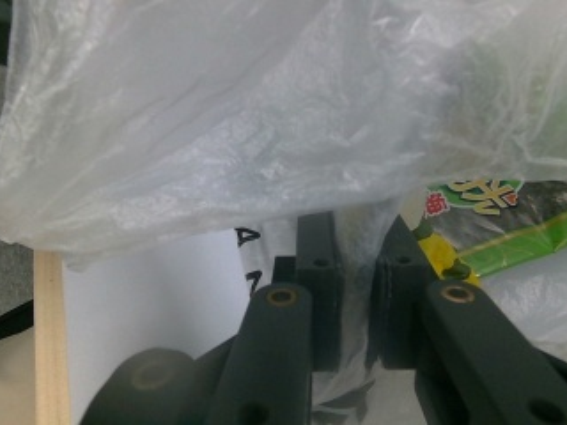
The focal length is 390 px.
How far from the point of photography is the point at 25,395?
0.309 m

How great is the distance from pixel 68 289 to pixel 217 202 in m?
0.156

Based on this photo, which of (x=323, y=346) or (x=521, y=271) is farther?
(x=521, y=271)

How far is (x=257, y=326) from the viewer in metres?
0.061

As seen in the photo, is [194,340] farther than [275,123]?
Yes

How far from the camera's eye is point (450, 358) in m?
0.056

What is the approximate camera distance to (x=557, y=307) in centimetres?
15.1

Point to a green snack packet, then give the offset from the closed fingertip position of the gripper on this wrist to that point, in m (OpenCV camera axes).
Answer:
(548, 213), offset (0.089, -0.006, 0.035)

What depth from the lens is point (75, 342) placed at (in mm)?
203

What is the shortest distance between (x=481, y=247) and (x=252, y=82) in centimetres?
11.0

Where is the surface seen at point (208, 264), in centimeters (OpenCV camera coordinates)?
(-3.8, 2.7, 20.0)

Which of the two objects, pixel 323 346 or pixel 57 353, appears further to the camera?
pixel 57 353

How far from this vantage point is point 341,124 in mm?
95

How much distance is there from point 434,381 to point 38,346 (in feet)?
0.765

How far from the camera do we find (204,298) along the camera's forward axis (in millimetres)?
194

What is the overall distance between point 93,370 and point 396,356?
0.566 ft

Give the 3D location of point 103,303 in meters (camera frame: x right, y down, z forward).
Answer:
(-0.093, 0.047, 0.207)

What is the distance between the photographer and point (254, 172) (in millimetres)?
100
